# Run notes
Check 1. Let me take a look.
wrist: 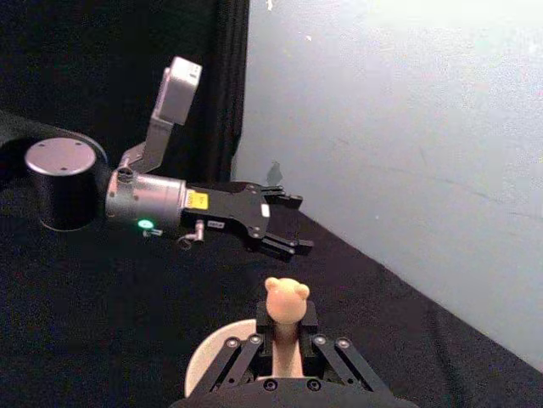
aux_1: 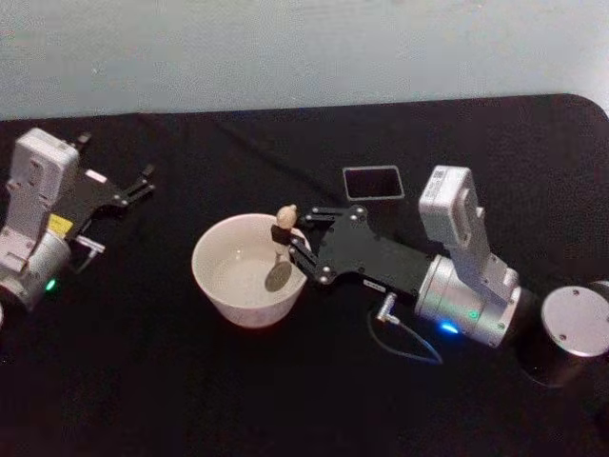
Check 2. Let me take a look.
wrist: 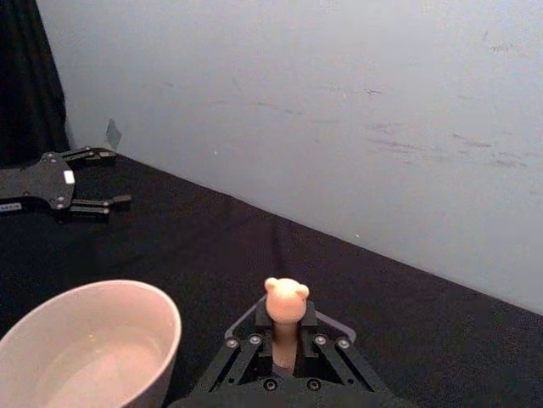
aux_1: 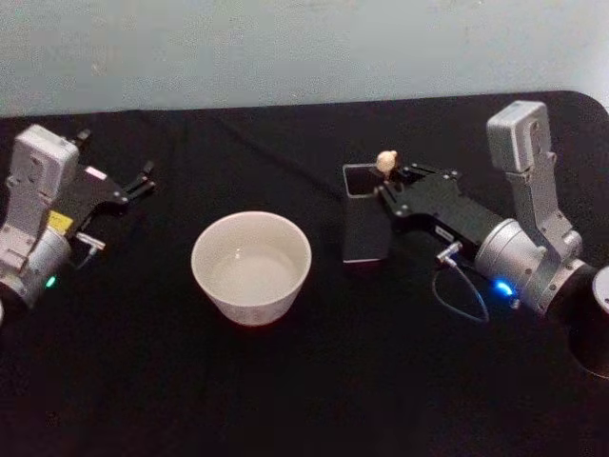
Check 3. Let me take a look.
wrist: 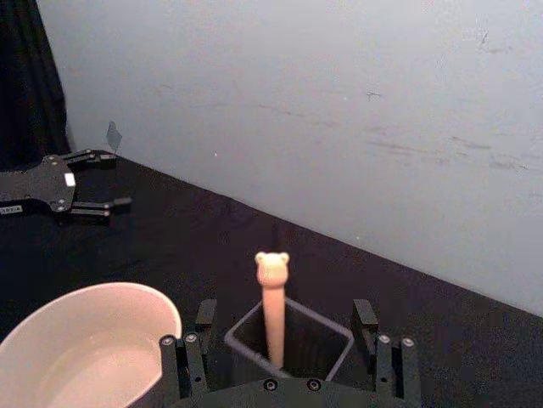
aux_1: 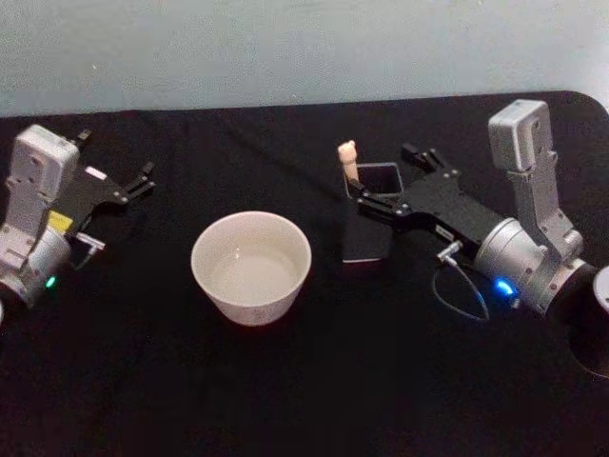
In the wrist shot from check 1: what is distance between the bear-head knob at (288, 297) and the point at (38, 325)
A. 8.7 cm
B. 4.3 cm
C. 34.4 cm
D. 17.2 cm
C. 34.4 cm
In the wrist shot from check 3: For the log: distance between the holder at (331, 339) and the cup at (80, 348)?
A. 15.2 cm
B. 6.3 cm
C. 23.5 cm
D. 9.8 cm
C. 23.5 cm
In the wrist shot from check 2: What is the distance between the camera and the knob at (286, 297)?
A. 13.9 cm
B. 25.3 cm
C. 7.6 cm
A. 13.9 cm
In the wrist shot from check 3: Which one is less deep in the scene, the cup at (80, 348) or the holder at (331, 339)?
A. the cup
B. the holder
B. the holder
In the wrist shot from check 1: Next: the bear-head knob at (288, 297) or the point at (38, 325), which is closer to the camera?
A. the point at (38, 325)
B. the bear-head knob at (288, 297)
B. the bear-head knob at (288, 297)
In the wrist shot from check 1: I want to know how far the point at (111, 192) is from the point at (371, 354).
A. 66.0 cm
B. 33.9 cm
B. 33.9 cm
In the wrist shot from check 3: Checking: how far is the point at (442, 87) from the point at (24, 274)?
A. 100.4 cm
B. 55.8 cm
B. 55.8 cm
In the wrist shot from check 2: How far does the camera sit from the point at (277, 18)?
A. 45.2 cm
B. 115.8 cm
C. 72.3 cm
A. 45.2 cm
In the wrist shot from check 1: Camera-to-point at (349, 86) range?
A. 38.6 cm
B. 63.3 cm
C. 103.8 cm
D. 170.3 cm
B. 63.3 cm
